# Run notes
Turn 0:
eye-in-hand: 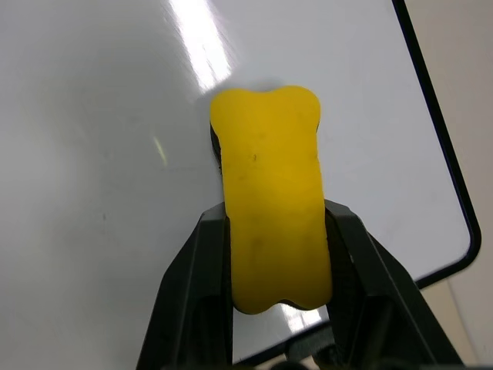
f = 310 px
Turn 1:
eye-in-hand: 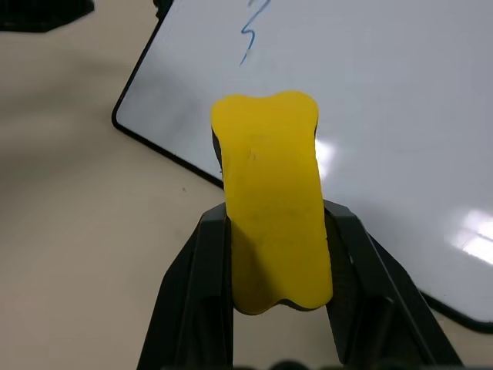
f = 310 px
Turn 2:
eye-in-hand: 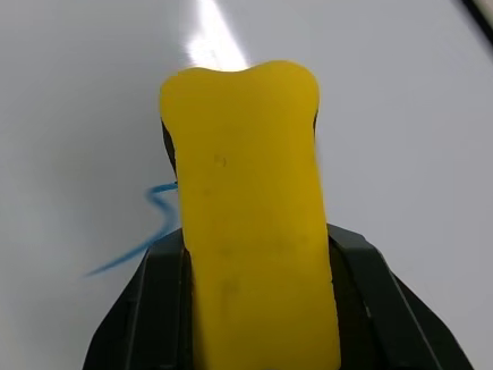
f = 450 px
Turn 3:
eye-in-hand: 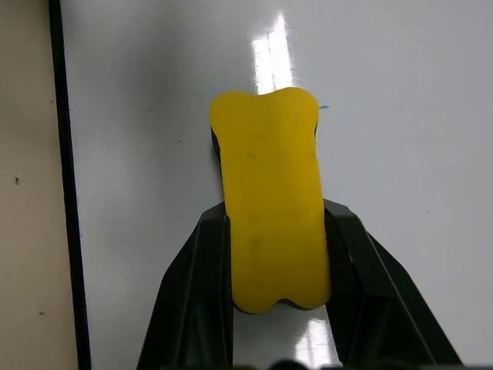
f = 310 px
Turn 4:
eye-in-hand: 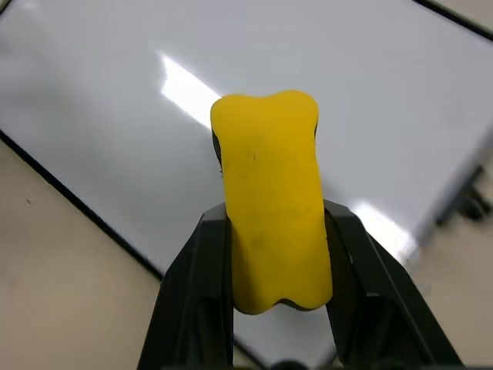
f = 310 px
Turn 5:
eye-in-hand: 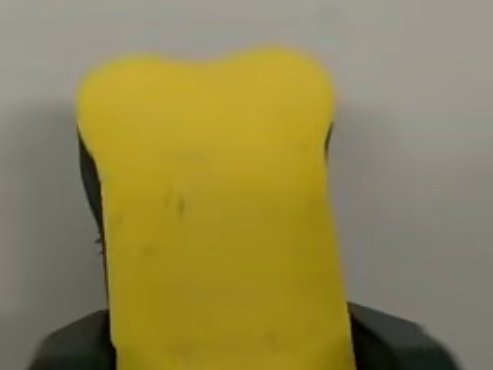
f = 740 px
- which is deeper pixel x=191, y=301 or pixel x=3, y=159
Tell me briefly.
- Pixel x=3, y=159, by depth.
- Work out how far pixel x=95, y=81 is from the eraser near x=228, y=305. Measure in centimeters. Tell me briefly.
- Somewhere around 3.4cm.
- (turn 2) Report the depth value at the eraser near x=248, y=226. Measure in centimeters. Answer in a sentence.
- The camera is 8.3cm from the eraser near x=248, y=226.
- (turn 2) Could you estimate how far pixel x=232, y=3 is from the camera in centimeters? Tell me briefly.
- 13.0cm.
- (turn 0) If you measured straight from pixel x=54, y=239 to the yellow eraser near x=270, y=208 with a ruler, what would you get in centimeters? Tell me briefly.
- ~7.8cm
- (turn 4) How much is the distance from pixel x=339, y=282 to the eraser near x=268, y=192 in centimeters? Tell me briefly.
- ~3.0cm
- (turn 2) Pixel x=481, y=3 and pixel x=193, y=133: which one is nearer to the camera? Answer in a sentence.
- It's pixel x=193, y=133.
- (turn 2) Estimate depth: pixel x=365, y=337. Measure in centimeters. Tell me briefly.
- Somewhere near 6.8cm.
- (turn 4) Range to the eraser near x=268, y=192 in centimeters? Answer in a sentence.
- That's 8.6cm.
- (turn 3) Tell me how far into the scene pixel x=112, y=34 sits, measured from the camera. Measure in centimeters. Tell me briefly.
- Estimated at 12.3cm.
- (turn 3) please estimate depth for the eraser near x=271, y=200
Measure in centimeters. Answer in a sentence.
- It's 8.5cm away.
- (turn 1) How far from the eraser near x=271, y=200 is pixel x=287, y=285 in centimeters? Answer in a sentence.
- I get 2.2cm.
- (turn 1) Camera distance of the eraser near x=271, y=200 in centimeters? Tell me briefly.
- 8.2cm, roughly.
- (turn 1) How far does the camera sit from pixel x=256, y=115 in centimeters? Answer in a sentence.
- The depth is 9.2cm.
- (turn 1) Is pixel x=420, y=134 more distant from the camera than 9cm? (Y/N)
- Y
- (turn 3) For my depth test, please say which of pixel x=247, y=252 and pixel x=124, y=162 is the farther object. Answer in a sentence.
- Pixel x=124, y=162 is more distant.
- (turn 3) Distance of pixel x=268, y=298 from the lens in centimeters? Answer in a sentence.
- Its depth is about 7.7cm.
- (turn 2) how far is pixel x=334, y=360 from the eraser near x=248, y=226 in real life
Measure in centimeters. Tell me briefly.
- Best guess: 2.7cm.
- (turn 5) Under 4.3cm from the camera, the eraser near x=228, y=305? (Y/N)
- N
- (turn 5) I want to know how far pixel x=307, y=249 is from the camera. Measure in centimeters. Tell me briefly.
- Roughly 9.2cm.
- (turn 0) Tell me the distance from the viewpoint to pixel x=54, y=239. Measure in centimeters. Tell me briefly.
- About 10.6cm from the camera.
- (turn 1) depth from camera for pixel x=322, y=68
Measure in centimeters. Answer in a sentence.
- It's about 18.3cm away.
